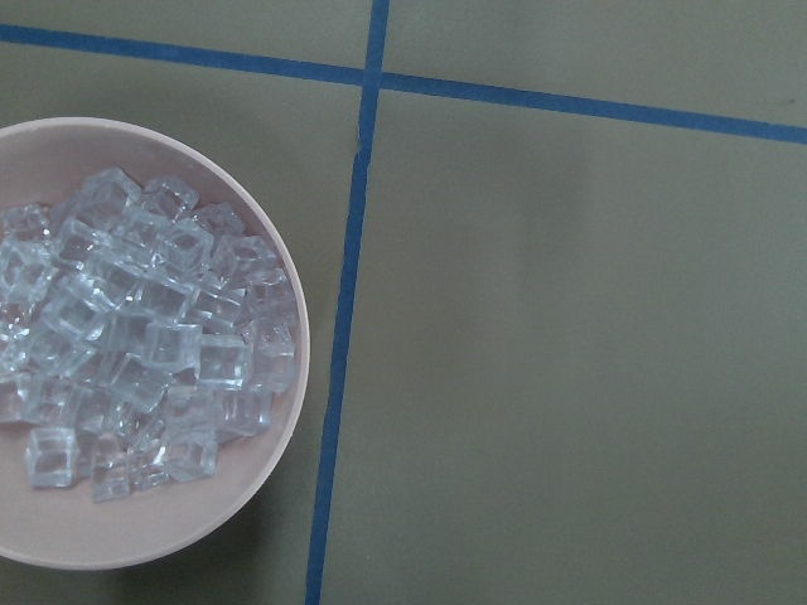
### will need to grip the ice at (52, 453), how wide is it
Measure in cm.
2.7

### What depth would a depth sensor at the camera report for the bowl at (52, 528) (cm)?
28.7

